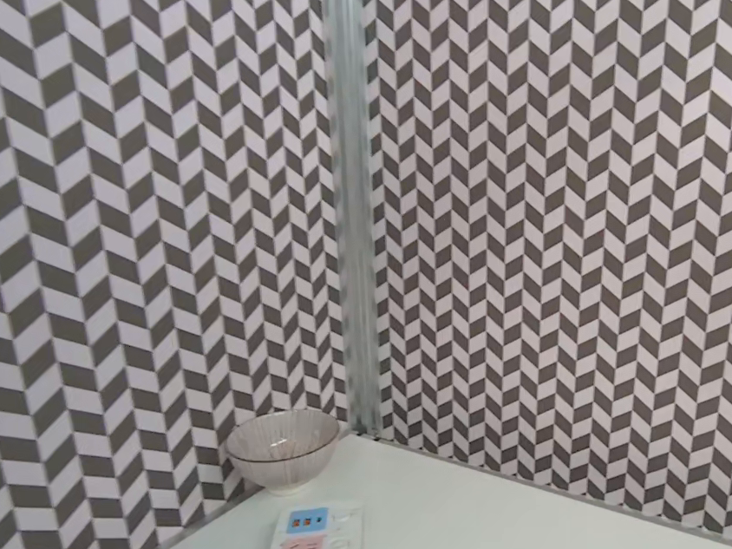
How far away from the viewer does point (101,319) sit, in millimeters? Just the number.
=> 600
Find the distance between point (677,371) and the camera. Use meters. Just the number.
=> 0.56
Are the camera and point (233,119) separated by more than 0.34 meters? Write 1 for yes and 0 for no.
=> 1
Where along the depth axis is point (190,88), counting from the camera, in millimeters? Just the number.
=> 629
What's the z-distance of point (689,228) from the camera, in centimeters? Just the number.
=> 52
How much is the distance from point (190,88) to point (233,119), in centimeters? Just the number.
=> 5
